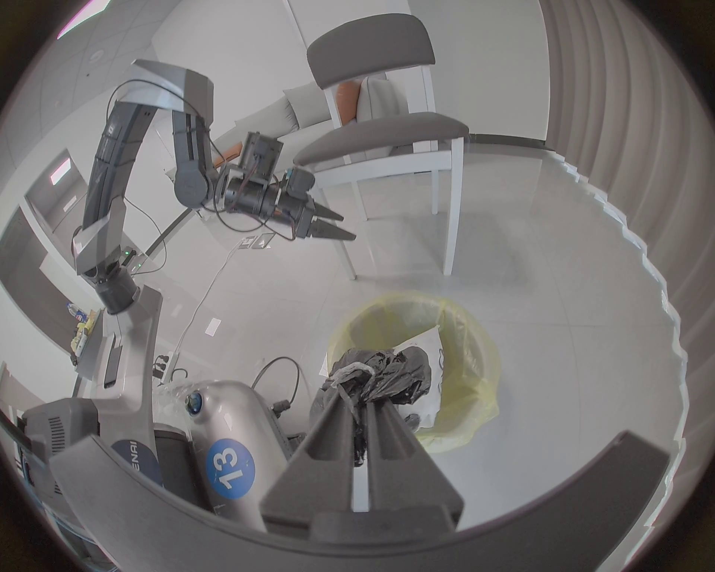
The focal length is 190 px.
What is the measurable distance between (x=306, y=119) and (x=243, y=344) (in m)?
1.849

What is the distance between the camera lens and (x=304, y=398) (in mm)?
483

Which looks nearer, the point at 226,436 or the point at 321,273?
the point at 226,436

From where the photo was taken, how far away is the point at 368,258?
2.488ft

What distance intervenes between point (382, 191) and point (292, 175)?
954 millimetres

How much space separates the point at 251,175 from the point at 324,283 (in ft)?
1.717

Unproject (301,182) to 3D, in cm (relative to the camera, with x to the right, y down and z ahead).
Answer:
(-8.1, -15.5, 25.9)

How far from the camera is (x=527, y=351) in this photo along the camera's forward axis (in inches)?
15.43

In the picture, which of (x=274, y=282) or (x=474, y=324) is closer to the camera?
(x=474, y=324)

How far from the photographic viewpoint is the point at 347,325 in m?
0.314

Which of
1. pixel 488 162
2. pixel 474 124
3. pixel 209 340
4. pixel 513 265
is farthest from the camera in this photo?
pixel 474 124

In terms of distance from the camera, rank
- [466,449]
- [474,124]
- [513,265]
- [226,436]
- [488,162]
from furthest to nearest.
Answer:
[474,124] > [488,162] > [513,265] > [466,449] > [226,436]

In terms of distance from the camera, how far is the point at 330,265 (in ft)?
2.587

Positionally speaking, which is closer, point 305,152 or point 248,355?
point 305,152

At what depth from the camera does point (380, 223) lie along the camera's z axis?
88.3 cm

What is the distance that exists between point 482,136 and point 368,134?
1804 millimetres

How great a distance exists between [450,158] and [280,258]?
0.833m

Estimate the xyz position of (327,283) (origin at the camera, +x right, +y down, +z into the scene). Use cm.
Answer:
(-11.0, -1.3, 73.1)

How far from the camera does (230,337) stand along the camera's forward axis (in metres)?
0.692

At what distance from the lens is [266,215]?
0.875 ft

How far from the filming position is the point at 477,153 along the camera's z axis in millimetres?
1206

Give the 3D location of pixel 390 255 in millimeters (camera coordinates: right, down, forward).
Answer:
(133, -123, 737)

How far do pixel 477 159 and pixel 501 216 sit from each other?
0.795 meters
